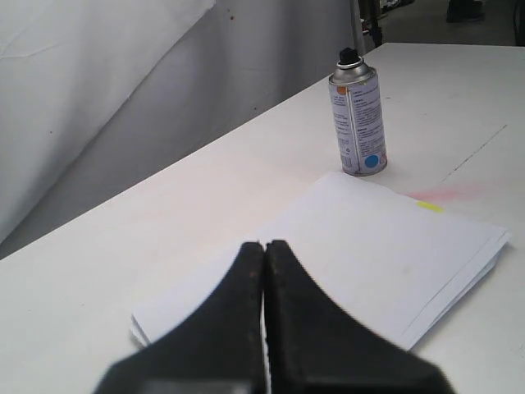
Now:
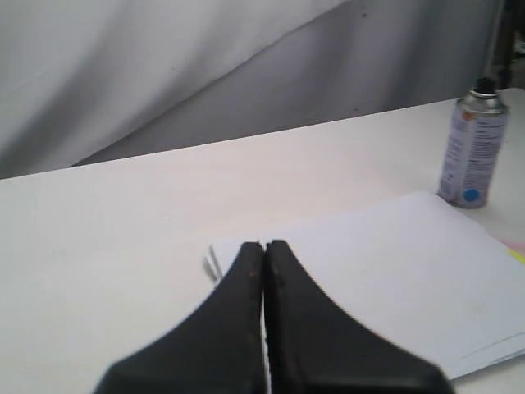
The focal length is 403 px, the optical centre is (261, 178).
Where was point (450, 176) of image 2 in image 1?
[347, 150]
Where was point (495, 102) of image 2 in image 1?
[361, 68]
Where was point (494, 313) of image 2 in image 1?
[422, 272]
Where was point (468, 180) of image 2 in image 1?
[364, 149]
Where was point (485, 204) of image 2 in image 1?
[386, 165]
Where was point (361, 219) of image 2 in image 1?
[280, 222]
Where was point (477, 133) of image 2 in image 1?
[355, 103]
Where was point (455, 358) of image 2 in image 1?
[400, 332]
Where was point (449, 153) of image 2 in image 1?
[339, 129]
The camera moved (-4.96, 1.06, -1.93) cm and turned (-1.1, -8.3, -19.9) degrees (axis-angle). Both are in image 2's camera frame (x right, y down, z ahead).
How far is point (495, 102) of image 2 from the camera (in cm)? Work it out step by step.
Same point in image 1: (361, 68)
Lens distortion: small
Without the rotation = (361, 68) rotated by (1.1, 8.3, 19.9) degrees = (461, 107)
Disparity in x = 461 − 495 = -34 px
Pixels from centre = 461 − 261 = 200 px
Depth = (focal length × move right − pixels from centre × move ahead) / disparity = (403 × (-4.96) − 200 × (-1.93)) / (-34) = (-1998.88 − (-386)) / (-34) = -1612.88 / (-34) = 47.4 cm
